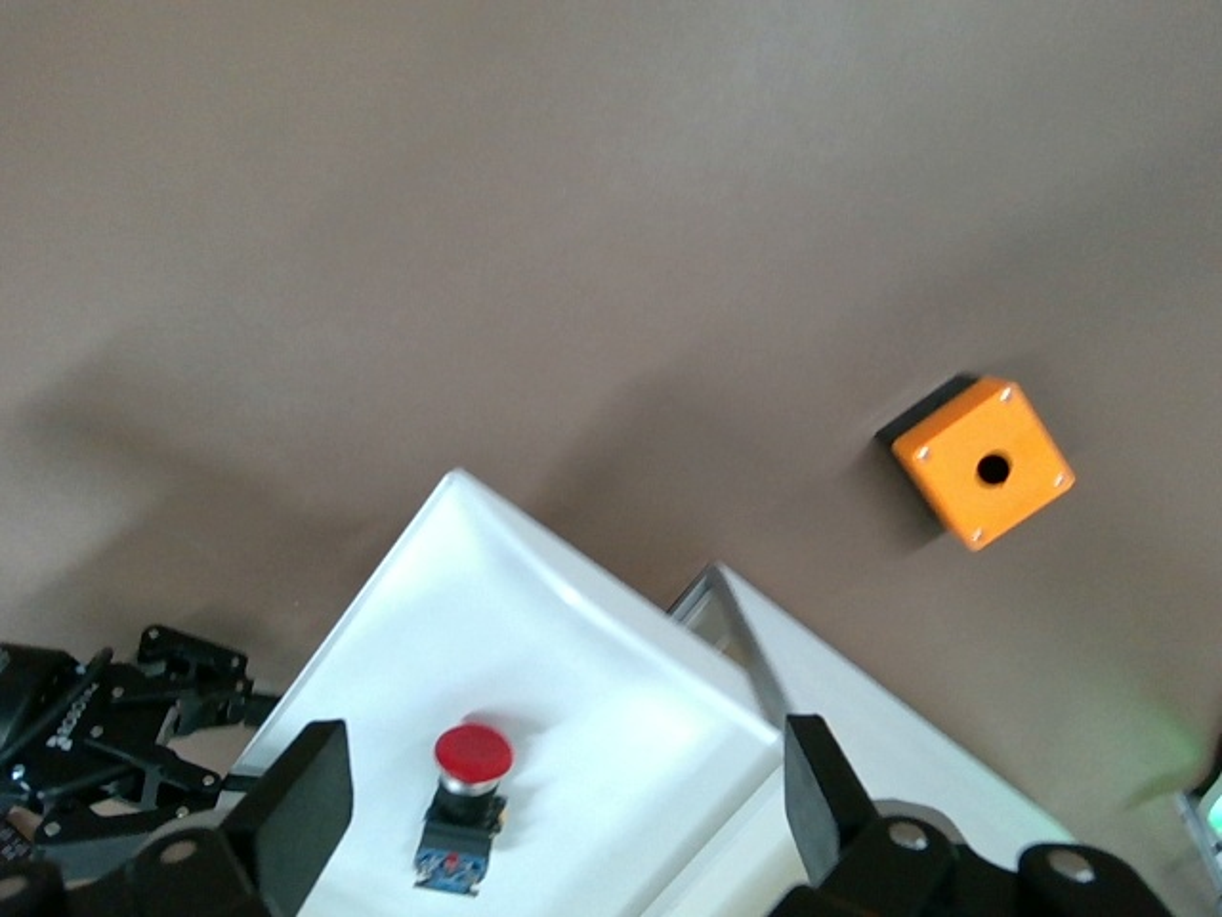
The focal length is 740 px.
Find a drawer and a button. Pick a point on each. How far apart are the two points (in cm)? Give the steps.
Drawer: pixel (497, 614), depth ≈ 36.3 cm
Button: pixel (470, 763), depth ≈ 34.8 cm
Gap across the image ≈ 6.8 cm
Depth gap = 36.3 - 34.8 = 1.5 cm
Total distance = √(gap across the image² + depth gap²) = √(6.8² + 1.5²) = 7.0 cm
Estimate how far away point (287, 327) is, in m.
0.471
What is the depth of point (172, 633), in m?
0.433
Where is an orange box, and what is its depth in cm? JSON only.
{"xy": [984, 467], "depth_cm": 44.4}
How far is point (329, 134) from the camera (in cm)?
44.4
